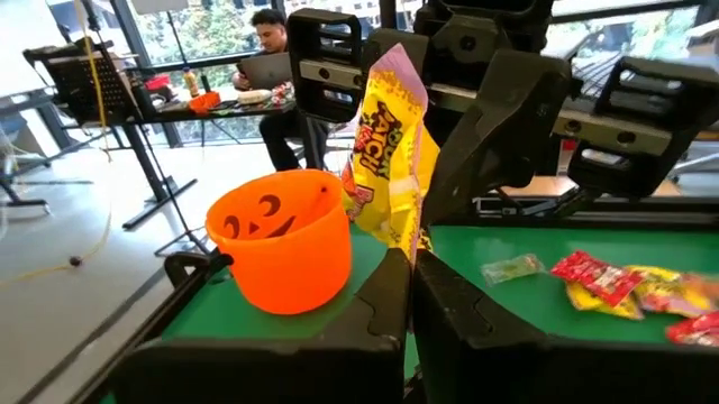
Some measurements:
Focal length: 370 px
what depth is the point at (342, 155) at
2.924m
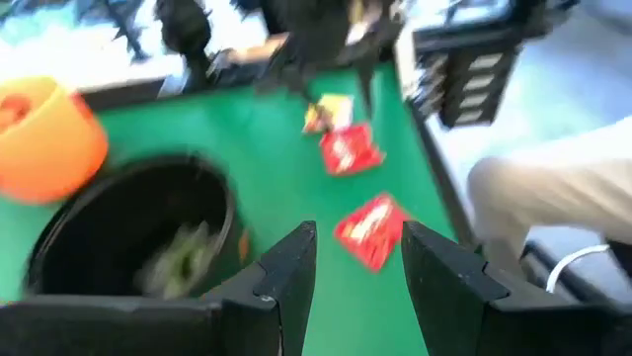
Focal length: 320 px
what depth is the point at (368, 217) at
0.378m
